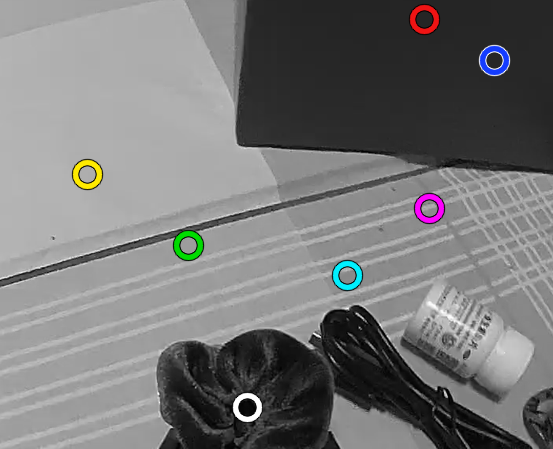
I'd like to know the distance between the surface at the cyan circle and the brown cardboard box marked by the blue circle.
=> 111 mm.
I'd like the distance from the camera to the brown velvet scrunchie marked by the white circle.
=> 133 mm.
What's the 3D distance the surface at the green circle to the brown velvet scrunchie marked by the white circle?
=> 115 mm.
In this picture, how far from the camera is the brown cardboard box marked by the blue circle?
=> 231 mm.
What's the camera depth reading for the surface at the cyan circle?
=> 240 mm.
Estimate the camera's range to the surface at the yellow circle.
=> 254 mm.
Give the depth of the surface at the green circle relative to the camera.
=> 238 mm.
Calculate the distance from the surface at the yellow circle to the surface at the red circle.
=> 157 mm.
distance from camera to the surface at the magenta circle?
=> 267 mm.
